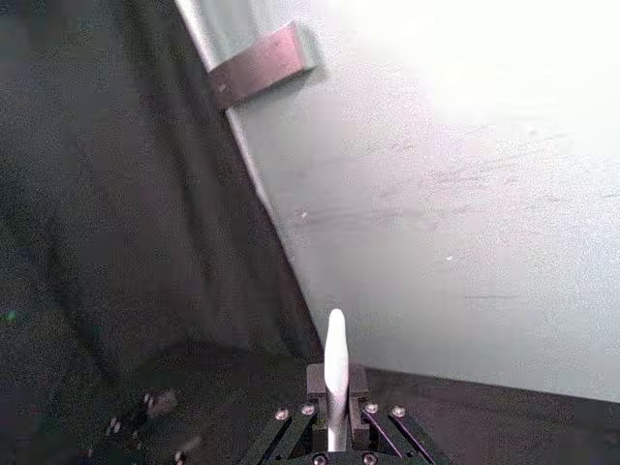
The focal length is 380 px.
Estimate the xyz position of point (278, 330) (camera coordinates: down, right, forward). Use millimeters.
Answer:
(267, -84, 1040)

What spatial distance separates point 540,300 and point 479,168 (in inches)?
10.88

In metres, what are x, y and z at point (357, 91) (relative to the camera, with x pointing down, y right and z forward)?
(-0.275, 0.094, 0.739)

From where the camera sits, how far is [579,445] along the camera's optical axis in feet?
1.23

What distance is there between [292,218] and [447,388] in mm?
580

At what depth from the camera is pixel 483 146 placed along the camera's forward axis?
25.85 inches

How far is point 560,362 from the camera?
2.407 feet

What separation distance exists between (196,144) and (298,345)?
1.922ft

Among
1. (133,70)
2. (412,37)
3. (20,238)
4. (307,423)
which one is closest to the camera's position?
(307,423)

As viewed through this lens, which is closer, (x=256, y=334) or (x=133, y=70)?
(x=133, y=70)

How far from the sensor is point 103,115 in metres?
0.79

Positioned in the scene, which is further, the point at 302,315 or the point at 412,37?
the point at 302,315

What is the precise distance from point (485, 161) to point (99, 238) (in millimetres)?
777

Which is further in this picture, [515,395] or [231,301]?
[231,301]

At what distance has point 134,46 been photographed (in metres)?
0.81

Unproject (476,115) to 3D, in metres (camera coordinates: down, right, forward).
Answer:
(-0.199, 0.283, 0.644)

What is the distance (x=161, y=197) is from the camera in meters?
0.87

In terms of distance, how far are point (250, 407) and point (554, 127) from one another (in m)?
0.65

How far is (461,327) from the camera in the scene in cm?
82.1

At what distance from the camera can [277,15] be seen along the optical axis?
0.76 m

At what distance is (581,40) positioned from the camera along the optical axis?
533 mm

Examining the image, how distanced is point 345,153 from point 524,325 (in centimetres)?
49.7

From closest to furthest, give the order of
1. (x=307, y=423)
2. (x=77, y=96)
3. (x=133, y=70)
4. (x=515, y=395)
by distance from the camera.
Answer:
1. (x=307, y=423)
2. (x=515, y=395)
3. (x=77, y=96)
4. (x=133, y=70)
